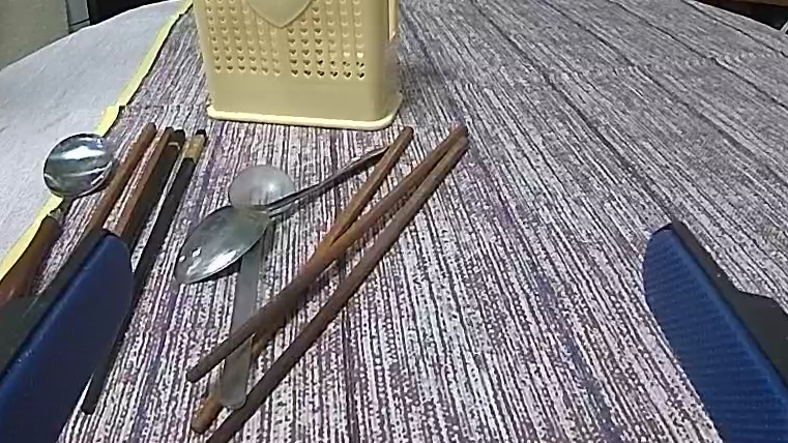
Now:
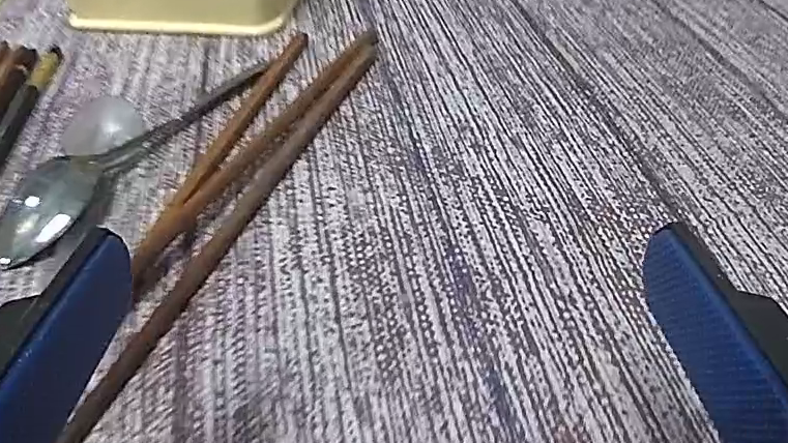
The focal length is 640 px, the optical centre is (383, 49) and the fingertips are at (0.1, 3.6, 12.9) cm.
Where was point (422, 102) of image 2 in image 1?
[507, 177]
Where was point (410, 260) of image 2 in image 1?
[506, 274]
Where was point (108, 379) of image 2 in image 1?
[288, 352]
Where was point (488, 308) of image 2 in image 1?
[563, 302]
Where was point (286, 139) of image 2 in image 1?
[406, 200]
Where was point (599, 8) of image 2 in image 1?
[639, 110]
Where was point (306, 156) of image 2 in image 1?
[423, 211]
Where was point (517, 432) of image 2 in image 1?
[587, 373]
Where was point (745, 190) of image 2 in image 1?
[748, 230]
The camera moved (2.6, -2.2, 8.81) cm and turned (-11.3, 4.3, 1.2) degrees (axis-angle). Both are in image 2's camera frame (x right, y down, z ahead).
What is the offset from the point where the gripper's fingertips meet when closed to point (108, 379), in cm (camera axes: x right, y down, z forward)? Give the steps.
Same point in image 1: (288, 352)
Lens distortion: too large to triangulate
Depth by eye ≈ 14.7 cm
Right of the camera ≈ -7.6 cm
Down from the camera ≈ 9.1 cm
From the fingertips = (right, down, depth) - fingertips = (-7.6, 9.1, 14.7) - (0.1, 3.6, 12.9) = (-7.7, 5.5, 1.8) cm
Between the fingers? no
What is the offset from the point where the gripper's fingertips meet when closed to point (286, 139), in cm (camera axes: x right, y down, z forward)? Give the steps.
Same point in image 1: (406, 200)
Lens distortion: small
Without the rotation = (406, 200) rotated by (11.3, -4.3, -1.2) degrees = (360, 71)
Parallax in x = 360 - 286 = 74 px
Pixels from centre = 360 - 383 = -23 px
Depth = (focal length * move right - pixels from centre * move ahead) / parallax = (640 * 2.6 - (-23) * 8.81) / 74 = (1664 - (-202.63)) / 74 = 1866.63 / 74 = 25.2 cm
Right of the camera = (x - centre x) * depth / focal length = (286 - 383) * 25.2 / 640 = -3.8 cm
Down from the camera = (y - centre y) * depth / focal length = (139 - 49) * 25.2 / 640 = 3.5 cm
From the fingertips = (right, down, depth) - fingertips = (-3.8, 3.5, 25.2) - (0.1, 3.6, 12.9) = (-3.9, -0.1, 12.3) cm
Between the fingers? no
